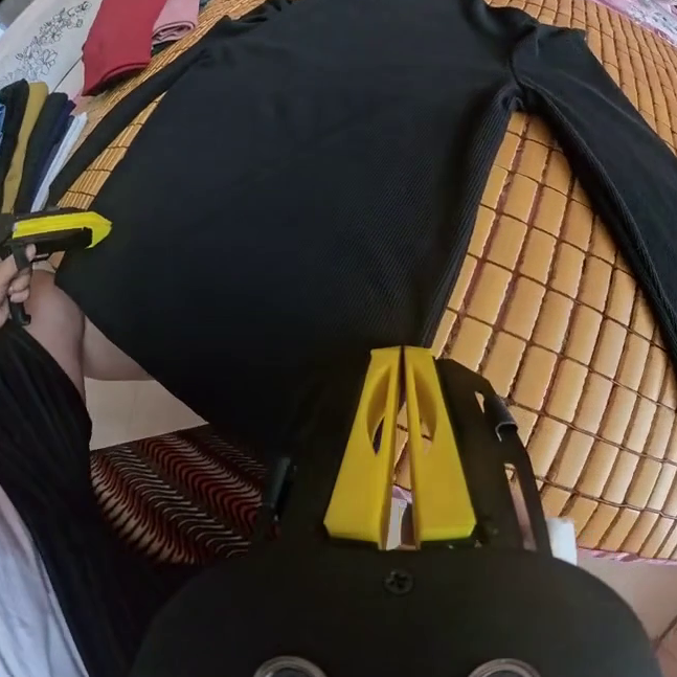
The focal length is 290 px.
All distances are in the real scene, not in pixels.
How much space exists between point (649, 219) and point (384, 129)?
21.2 centimetres

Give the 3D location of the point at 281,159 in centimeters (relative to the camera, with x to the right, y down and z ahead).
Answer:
(-5.0, -13.9, 20.9)

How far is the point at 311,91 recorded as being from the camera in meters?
0.21

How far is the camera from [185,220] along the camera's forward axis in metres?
0.23

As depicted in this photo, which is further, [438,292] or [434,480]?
[438,292]

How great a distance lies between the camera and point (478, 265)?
0.16 meters

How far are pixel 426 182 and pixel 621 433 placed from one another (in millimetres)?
209

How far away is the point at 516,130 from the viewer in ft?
0.52

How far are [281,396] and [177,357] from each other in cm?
9.9

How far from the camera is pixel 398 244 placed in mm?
173

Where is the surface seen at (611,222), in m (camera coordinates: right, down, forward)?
(0.180, -0.084, 0.132)

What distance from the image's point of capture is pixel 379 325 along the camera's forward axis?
0.17 meters

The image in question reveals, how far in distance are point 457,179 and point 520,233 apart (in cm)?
5.4

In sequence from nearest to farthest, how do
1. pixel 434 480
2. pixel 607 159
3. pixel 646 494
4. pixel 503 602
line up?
1. pixel 503 602
2. pixel 434 480
3. pixel 646 494
4. pixel 607 159

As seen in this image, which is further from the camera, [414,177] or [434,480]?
[414,177]

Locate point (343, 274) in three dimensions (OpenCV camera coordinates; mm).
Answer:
(2, -39, 181)

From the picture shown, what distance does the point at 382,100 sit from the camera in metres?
0.19

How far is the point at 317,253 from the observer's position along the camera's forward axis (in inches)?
7.39

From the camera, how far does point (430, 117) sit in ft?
0.58

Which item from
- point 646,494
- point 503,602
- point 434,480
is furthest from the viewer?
point 646,494

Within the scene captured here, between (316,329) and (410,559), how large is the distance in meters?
0.15

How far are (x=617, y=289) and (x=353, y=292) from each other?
174 mm
